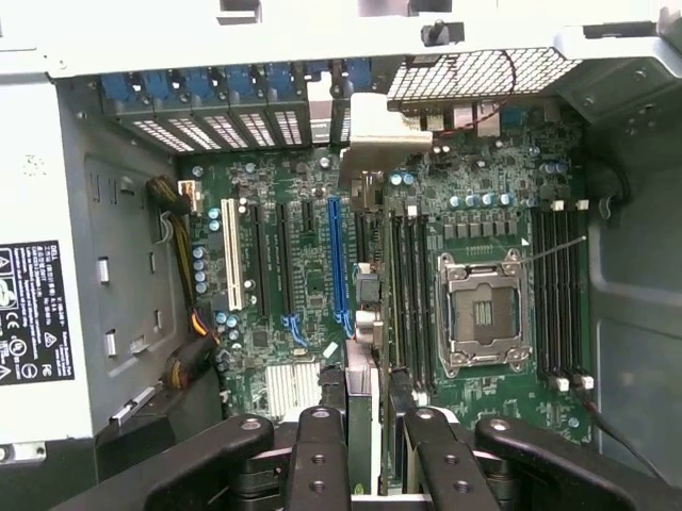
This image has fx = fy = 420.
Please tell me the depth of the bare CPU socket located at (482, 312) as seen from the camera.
About 340 mm.

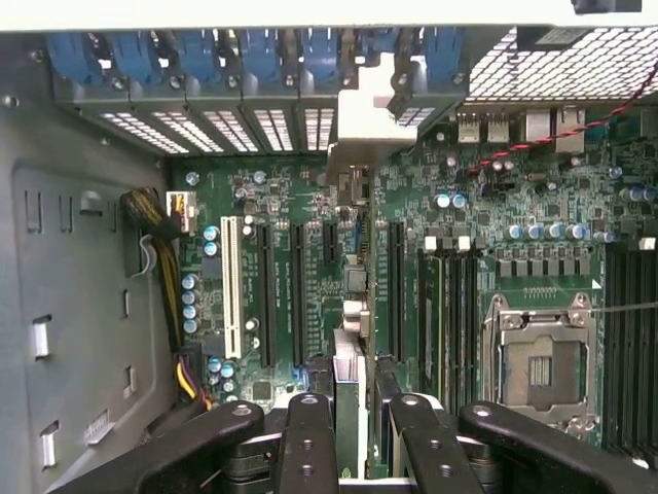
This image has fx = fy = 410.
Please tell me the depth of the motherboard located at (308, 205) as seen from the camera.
About 254 mm.

